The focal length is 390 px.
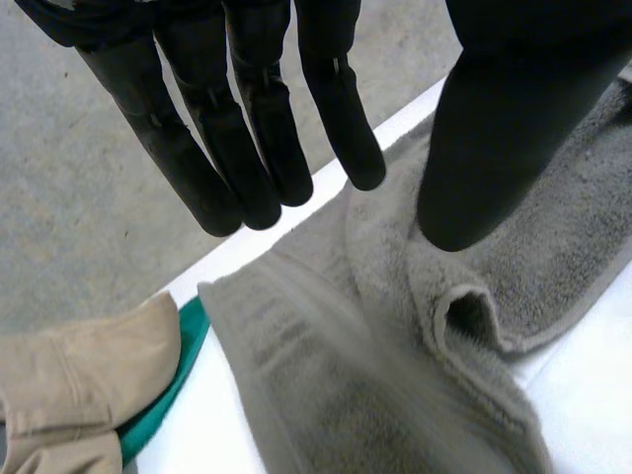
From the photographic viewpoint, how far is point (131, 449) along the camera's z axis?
25.2 centimetres
